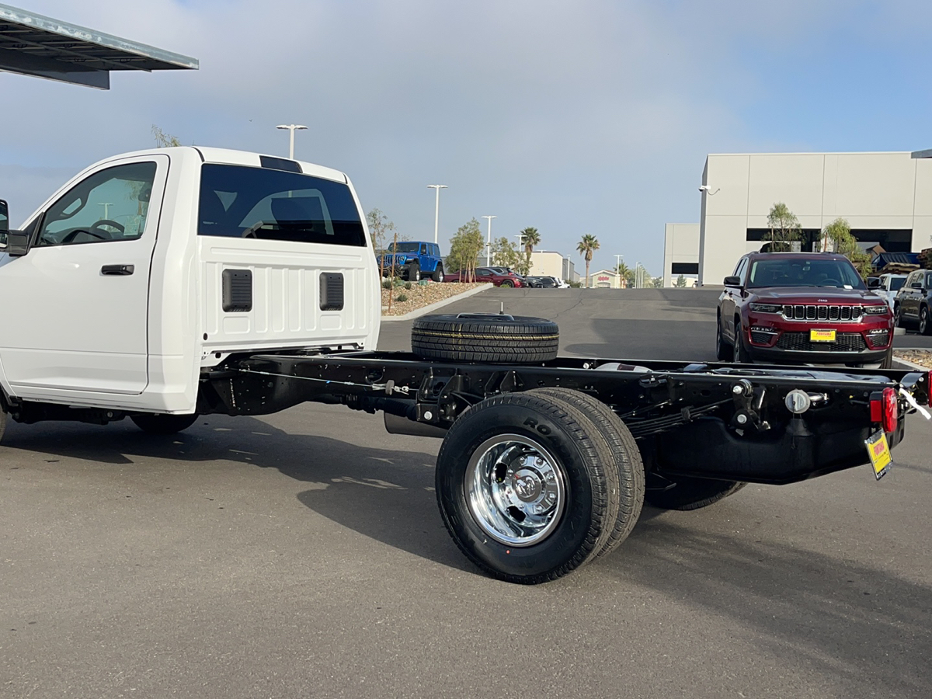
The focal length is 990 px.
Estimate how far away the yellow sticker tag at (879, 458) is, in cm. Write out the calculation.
Opposite edges: (873, 433), (885, 474)
Real size ≈ 18.2 cm
Size in the image = √((885 − 873)² + (474 − 433)²) = 43 px
Depth = focal length × real size / size in the image = 990 × 18.2 / 43 = 419.0 cm
